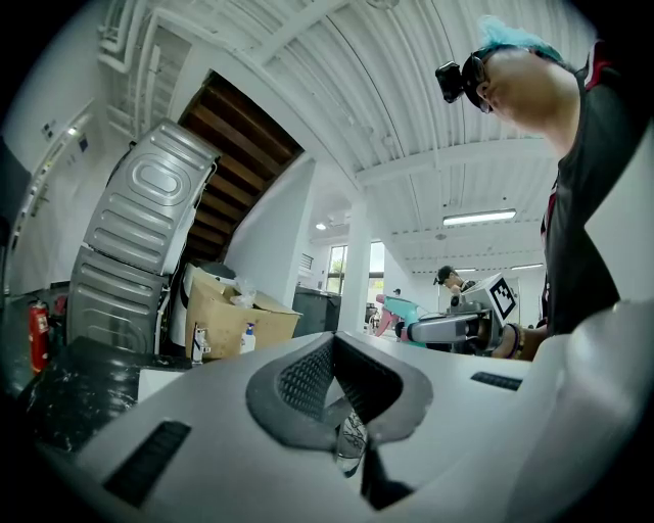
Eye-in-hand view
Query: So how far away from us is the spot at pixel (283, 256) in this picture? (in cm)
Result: 132.0
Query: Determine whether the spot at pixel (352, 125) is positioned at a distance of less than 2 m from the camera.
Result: Yes.
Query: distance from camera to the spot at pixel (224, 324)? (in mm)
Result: 603
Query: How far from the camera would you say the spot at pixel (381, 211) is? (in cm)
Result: 272.9
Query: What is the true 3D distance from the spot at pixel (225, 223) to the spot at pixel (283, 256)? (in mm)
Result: 1360
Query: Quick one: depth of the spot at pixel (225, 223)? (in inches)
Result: 76.8
